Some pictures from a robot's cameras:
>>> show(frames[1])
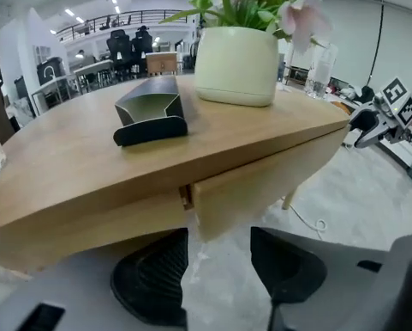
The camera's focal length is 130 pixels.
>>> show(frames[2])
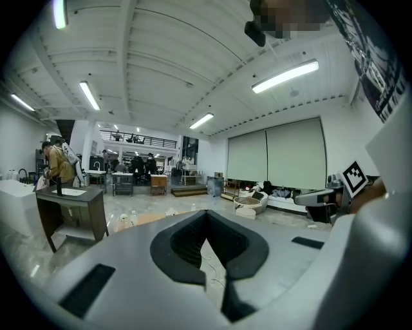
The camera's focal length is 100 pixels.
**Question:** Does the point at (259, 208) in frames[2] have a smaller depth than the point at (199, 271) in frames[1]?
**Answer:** no

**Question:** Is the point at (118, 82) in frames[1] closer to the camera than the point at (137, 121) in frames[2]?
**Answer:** yes

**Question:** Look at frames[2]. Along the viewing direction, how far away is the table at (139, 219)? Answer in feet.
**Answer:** 3.2 feet

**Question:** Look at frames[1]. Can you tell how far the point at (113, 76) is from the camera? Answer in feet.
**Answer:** 6.9 feet

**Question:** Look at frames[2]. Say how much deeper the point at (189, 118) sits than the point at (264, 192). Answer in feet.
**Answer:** 2.1 feet

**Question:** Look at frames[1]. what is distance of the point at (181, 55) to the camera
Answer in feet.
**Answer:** 20.7 feet

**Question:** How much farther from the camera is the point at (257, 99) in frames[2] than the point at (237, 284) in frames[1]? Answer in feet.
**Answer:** 5.7 feet

